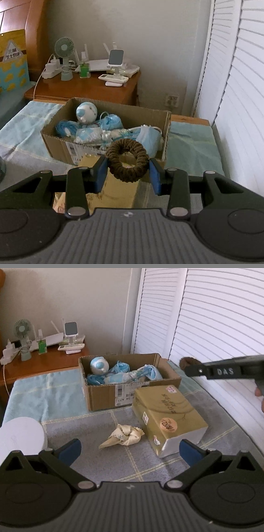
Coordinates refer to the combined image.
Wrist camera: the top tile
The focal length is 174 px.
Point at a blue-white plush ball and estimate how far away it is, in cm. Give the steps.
Pixel: (86, 113)
Endpoints: (75, 113), (97, 113)
Size in pixels = 97 - 75 = 22 px
Actual size ~ 4.6 cm
Distance = focal length * actual size / size in pixels = 174 * 4.6 / 22 = 36.4 cm
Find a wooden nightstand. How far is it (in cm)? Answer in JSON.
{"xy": [88, 87], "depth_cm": 73.3}
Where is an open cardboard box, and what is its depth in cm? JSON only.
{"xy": [57, 145], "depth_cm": 29.4}
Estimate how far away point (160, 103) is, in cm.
105.9
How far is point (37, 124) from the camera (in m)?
0.423
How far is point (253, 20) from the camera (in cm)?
23.5
